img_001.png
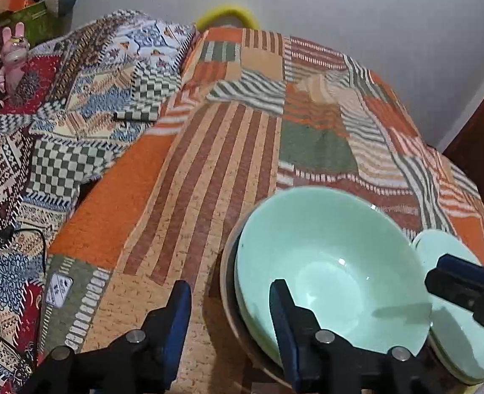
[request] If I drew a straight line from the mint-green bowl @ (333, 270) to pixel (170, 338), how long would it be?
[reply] Around 15.1 centimetres.
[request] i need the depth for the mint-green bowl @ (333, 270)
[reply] Around 19.0 centimetres.
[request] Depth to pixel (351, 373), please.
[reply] Around 5.5 centimetres.
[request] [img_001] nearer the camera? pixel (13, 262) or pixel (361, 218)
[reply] Pixel (361, 218).
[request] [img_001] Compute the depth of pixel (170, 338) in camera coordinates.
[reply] Around 7.4 centimetres.
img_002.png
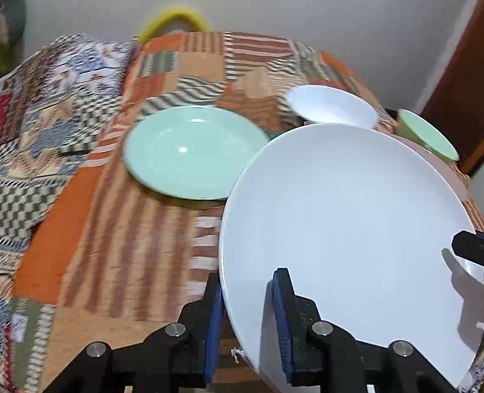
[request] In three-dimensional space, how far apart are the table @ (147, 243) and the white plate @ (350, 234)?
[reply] Around 17.5 centimetres.
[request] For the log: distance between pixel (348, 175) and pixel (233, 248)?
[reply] Around 9.5 centimetres.
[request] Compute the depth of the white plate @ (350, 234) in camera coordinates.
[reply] Around 15.0 centimetres.
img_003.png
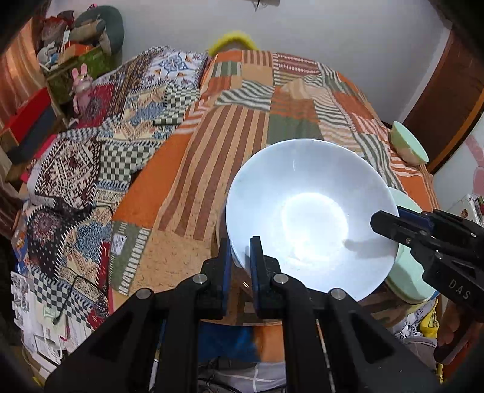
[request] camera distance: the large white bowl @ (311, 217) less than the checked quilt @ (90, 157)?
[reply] Yes.
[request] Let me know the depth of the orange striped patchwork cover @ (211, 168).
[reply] Around 25.5 centimetres.
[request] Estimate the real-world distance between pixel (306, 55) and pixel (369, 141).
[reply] Around 133.0 centimetres.
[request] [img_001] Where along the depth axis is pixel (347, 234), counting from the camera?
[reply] Around 19.2 centimetres.
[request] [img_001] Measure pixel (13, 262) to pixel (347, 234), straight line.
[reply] Around 43.2 centimetres.
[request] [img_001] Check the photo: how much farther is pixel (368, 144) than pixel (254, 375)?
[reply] Around 23.3 centimetres.
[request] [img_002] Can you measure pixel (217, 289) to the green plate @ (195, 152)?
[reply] Around 25.1 centimetres.
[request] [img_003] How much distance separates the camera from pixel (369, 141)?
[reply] Around 32.0 centimetres.
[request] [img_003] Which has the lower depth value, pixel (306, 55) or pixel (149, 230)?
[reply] Pixel (149, 230).
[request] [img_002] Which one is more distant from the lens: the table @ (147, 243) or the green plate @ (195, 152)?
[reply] The green plate.
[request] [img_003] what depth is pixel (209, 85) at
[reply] Around 48.6 centimetres.
